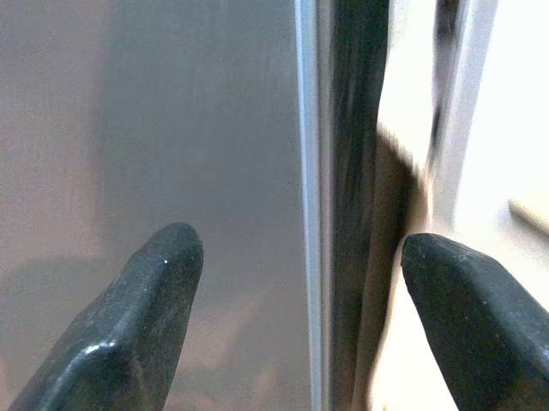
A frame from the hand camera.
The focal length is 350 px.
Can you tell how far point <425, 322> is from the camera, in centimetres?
The camera is 8.8 centimetres from point <425, 322>.
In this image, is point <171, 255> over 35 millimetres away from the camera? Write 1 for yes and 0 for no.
1
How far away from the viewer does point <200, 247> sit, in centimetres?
About 9.9 centimetres from the camera.
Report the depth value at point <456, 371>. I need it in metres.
I'd say 0.074 metres.
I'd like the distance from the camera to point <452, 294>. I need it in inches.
Point <452, 294> sits about 3.0 inches away.
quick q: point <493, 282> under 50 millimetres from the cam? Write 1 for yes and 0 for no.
0
